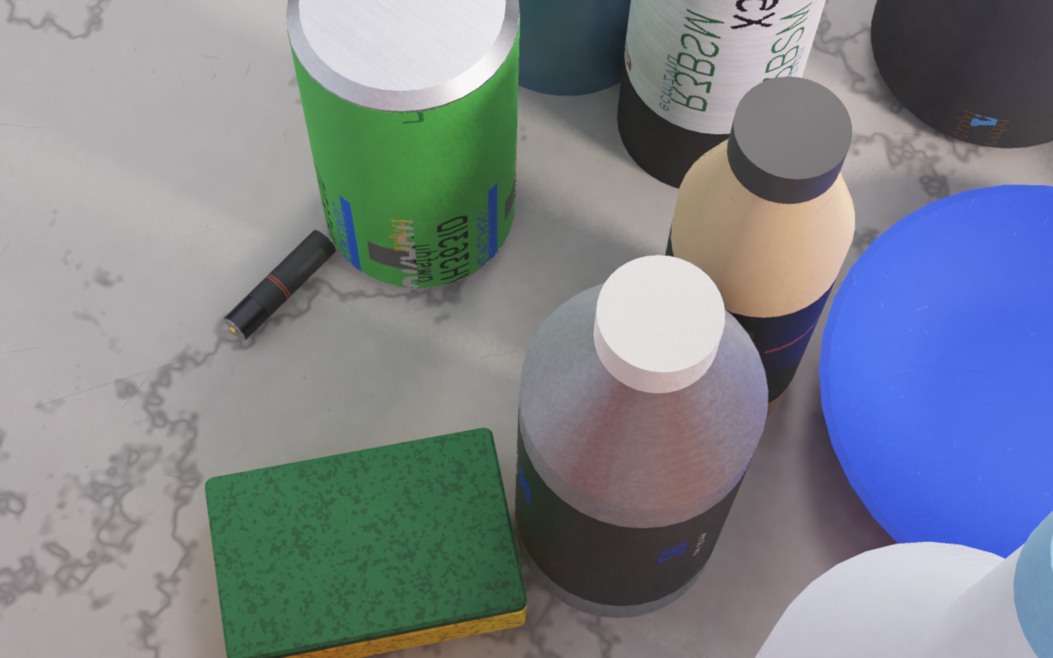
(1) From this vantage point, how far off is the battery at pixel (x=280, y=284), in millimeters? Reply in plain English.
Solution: The estimated depth of the battery at pixel (x=280, y=284) from the camera is 550mm.
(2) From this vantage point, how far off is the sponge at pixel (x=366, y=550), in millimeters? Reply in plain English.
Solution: The estimated depth of the sponge at pixel (x=366, y=550) from the camera is 498mm.
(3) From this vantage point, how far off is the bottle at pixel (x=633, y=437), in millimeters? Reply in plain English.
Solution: The estimated depth of the bottle at pixel (x=633, y=437) from the camera is 403mm.
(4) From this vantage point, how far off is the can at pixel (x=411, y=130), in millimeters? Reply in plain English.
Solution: The estimated depth of the can at pixel (x=411, y=130) from the camera is 463mm.
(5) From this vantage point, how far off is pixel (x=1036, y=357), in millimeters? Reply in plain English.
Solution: The estimated depth of pixel (x=1036, y=357) from the camera is 551mm.
